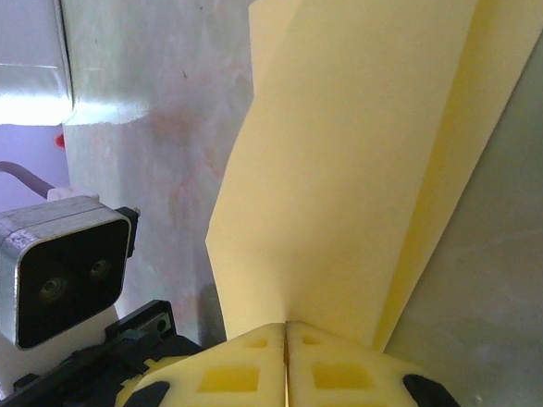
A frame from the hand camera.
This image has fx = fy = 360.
The surface at 491,202 lies at roughly 6 cm from the camera.
In this image, the depth of the surface at 136,210 is roughly 24 cm.
The camera depth at the surface at 15,9 is 38 cm.
The picture puts the surface at 401,121 at a depth of 8 cm.
The camera's distance to the surface at 365,351 comes out to 7 cm.
The camera's distance to the surface at 424,78 comes out to 7 cm.
